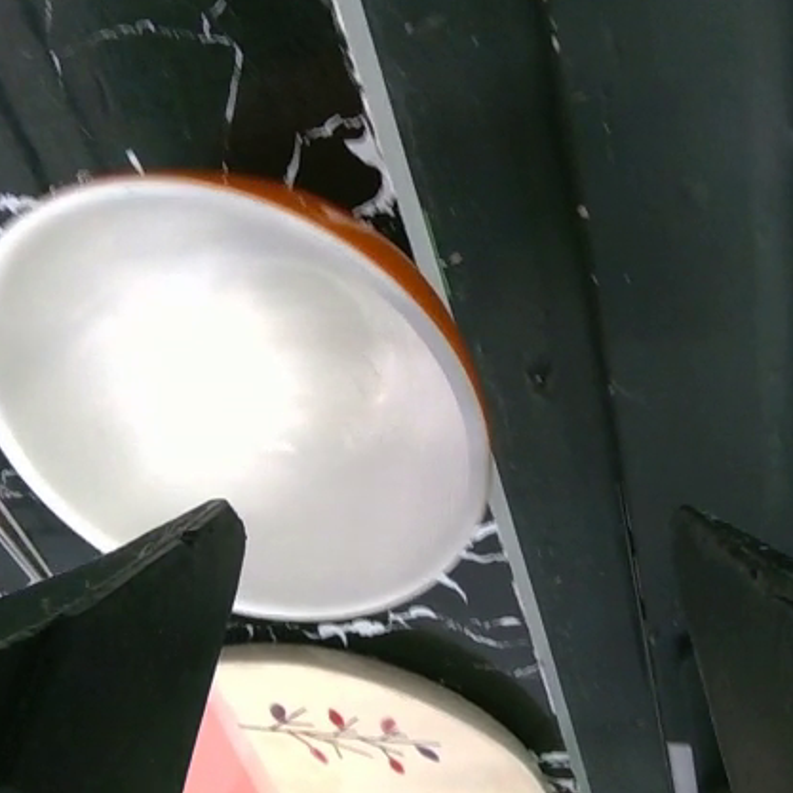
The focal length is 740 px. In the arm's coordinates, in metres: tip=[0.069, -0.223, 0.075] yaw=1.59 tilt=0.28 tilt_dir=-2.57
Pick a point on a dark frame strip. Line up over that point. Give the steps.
Dark frame strip: pixel (504, 337)
Spot straight below the gripper: (466, 484)
Error right in the image ≈ 0.001 m
Error up in the image ≈ 0.002 m
Image right, in the arm's axes = (cos(yaw), sin(yaw)) = (cos(1.59), sin(1.59)) = (-0.019, 1.000)
Image up, in the arm's axes = (-sin(yaw), cos(yaw)) = (-1.000, -0.019)
Move = error right × image right + error up × image up = 0.001 × (-0.019, 1.000) + 0.002 × (-1.000, -0.019) = (-0.002, 0.001) m
Goal = tip + move = (0.069, -0.223) + (-0.002, 0.001) = (0.067, -0.222) m
Distance to move = √((-0.002)² + 0.001²) = 0.002 m
Lined up already (within 0.02 m)? 0.002 < 0.02, so yes
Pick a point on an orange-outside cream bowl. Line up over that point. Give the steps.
Orange-outside cream bowl: pixel (219, 394)
Spot straight below the gripper: (466, 484)
Error right in the image ≈ -0.070 m
Error up in the image ≈ -0.006 m (as if seen from straight overhead; perspective puts the point's pixel above the landing spot)
Image right, in the arm's axes = (cos(yaw), sin(yaw)) = (cos(1.59), sin(1.59)) = (-0.019, 1.000)
Image up, in the arm's axes = (-sin(yaw), cos(yaw)) = (-1.000, -0.019)
Move = error right × image right + error up × image up = -0.070 × (-0.019, 1.000) + (-0.006) × (-1.000, -0.019) = (0.007, -0.070) m
Goal = tip + move = (0.069, -0.223) + (0.007, -0.070) = (0.076, -0.293) m
Distance to move = √(0.007² + (-0.070)²) = 0.070 m
Lined up already (within 0.02 m)? 0.070 ≥ 0.02, so no
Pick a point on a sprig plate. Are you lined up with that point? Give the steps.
Sprig plate: pixel (371, 774)
Spot straight below the gripper: (466, 484)
Error right in the image ≈ -0.051 m
Error up in the image ≈ -0.231 m
Image right, in the arm's axes = (cos(yaw), sin(yaw)) = (cos(1.59), sin(1.59)) = (-0.019, 1.000)
Image up, in the arm's axes = (-sin(yaw), cos(yaw)) = (-1.000, -0.019)
Move = error right × image right + error up × image up = -0.051 × (-0.019, 1.000) + (-0.231) × (-1.000, -0.019) = (0.232, -0.047) m
Goal = tip + move = (0.069, -0.223) + (0.232, -0.047) = (0.301, -0.270) m
Distance to move = √(0.232² + (-0.047)²) = 0.237 m
Lined up (within 0.02 m)? 0.237 ≥ 0.02, so no
